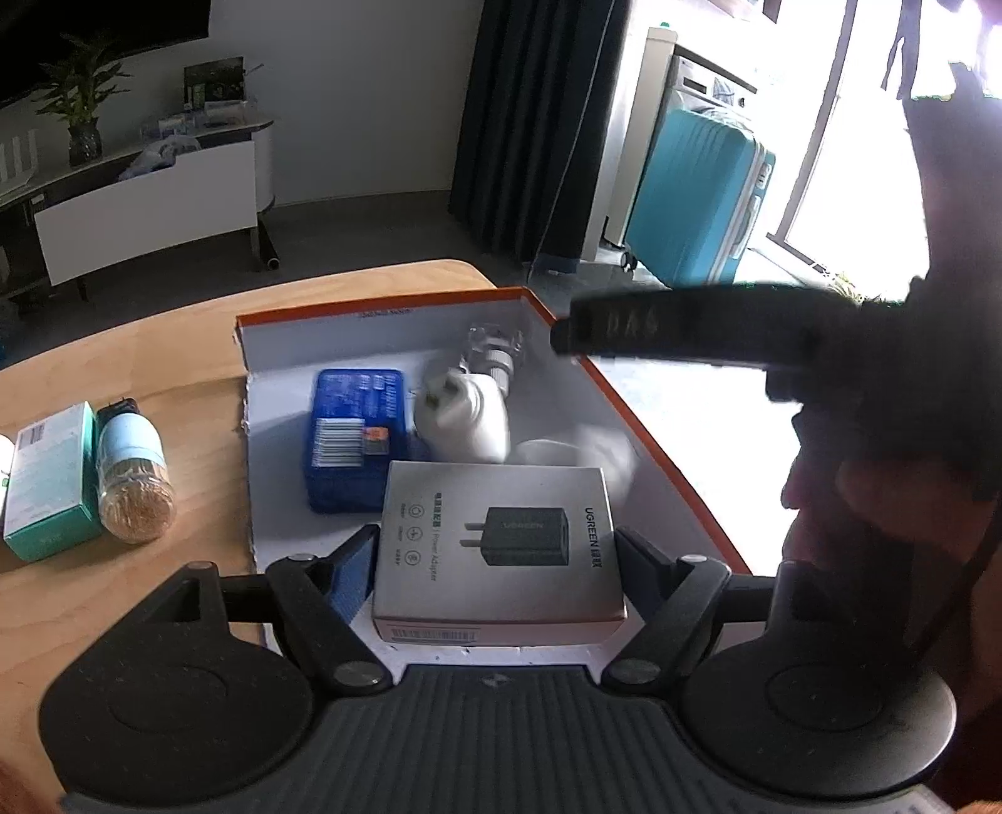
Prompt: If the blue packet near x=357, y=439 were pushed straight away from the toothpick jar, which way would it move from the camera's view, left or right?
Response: Right.

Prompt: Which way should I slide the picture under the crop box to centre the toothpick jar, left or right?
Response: Right.

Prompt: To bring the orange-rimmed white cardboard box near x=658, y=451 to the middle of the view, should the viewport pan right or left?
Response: Right.

